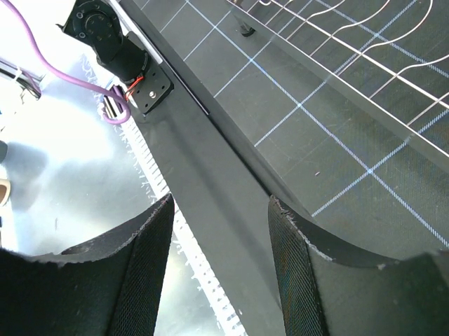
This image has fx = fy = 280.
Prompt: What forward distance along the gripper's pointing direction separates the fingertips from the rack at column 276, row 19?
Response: 31.0 centimetres more.

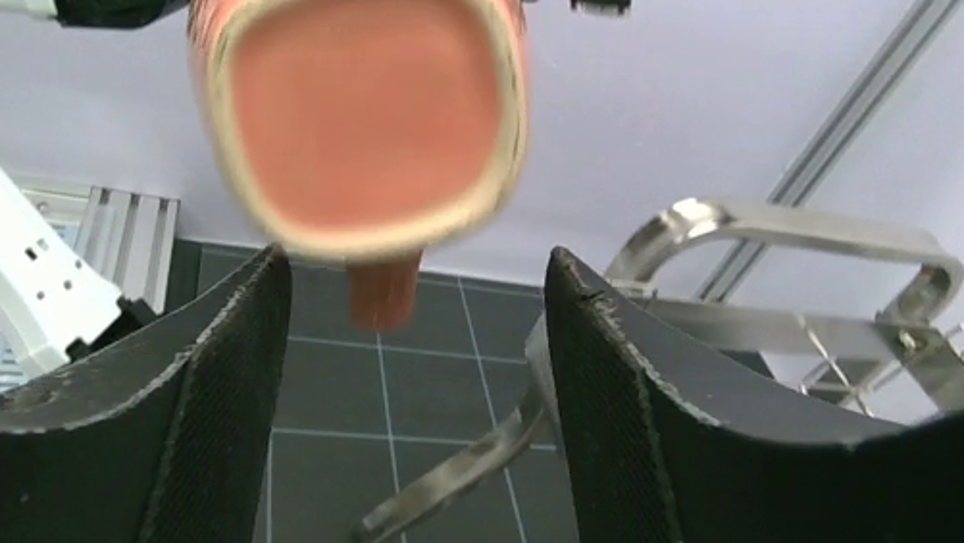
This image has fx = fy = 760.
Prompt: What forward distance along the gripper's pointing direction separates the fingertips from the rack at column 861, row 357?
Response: 10.3 centimetres more.

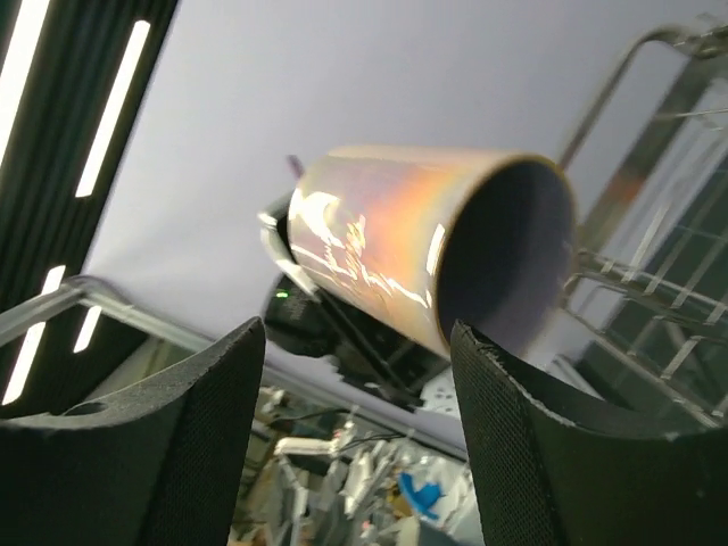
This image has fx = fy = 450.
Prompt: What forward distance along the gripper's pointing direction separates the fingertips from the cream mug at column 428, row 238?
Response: 2.8 centimetres more.

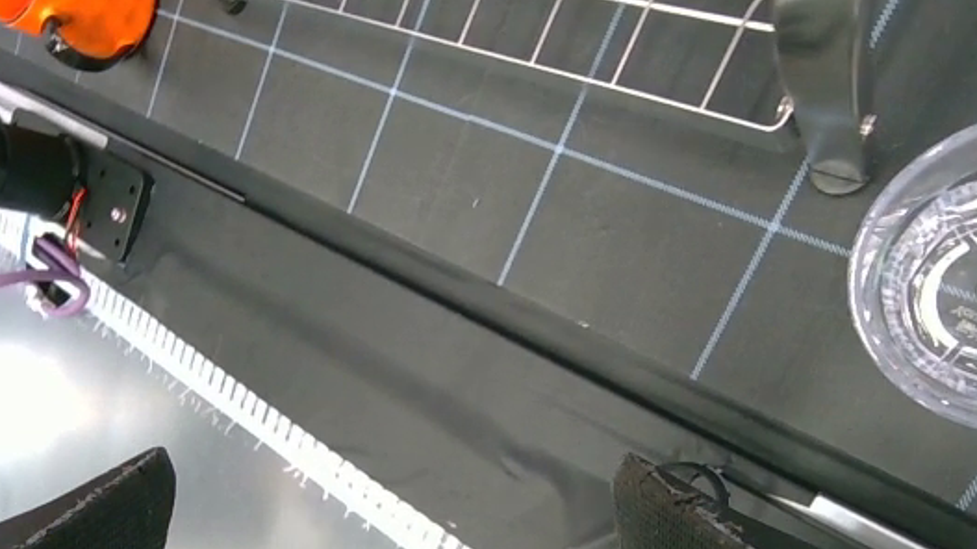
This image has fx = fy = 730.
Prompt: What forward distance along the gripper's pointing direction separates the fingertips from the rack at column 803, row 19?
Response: 9.3 centimetres more.

